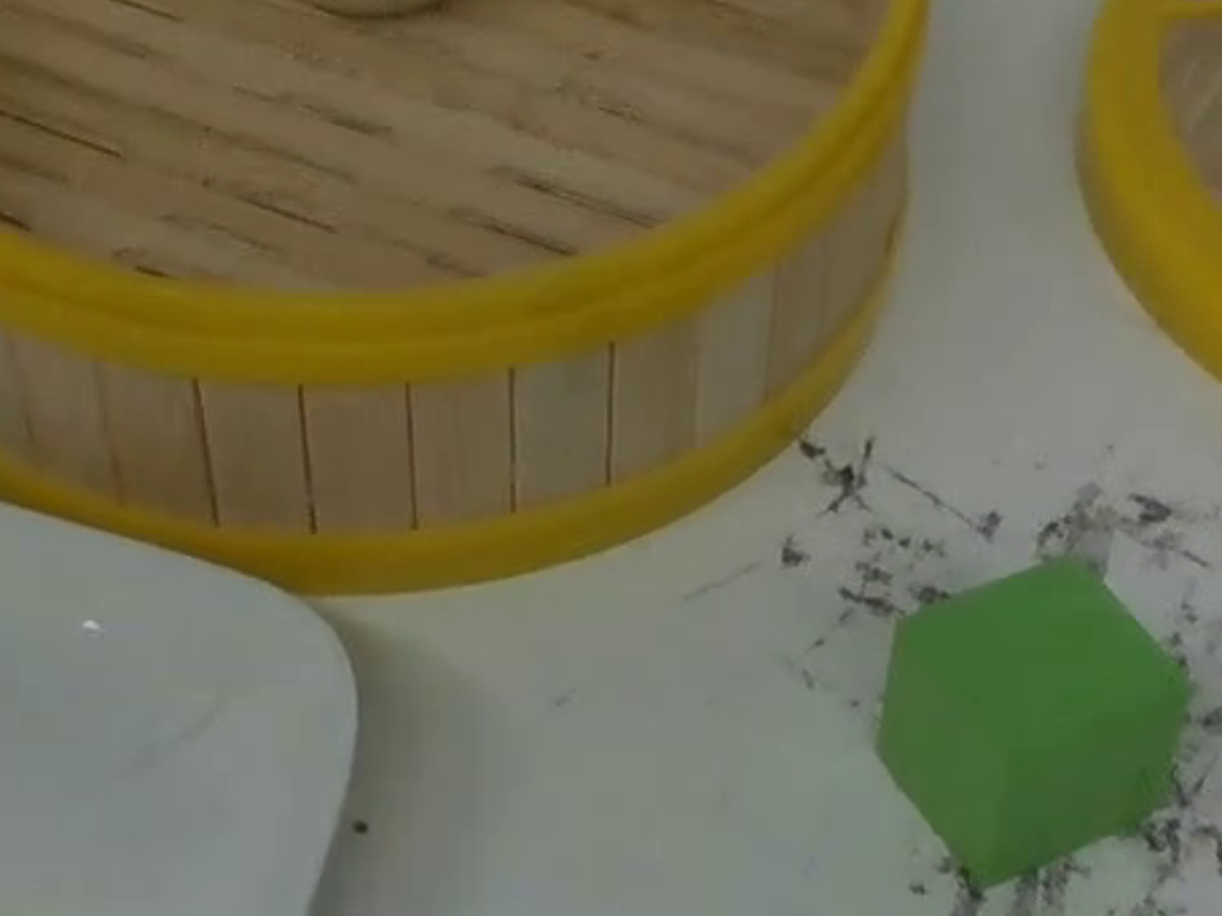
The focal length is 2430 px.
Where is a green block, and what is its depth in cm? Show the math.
Location: (1040, 697)
Opposite edges: (894, 776), (1170, 655)
Apparent size = √((1170 - 894)² + (776 - 655)²) = 301 px
True size ≈ 4.9 cm
Distance from the camera = focal length × true size / apparent size = 2430 × 4.9 / 301 = 39.6 cm
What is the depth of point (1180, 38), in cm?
51.3
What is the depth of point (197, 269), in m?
0.452
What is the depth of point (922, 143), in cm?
53.1
